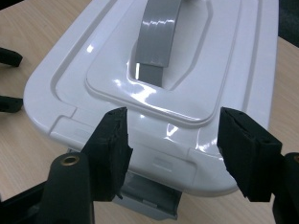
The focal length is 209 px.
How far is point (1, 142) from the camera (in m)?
0.260
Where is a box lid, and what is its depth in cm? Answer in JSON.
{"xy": [96, 66], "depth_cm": 15.5}
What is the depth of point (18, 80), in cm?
30.9
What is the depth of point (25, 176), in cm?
24.2
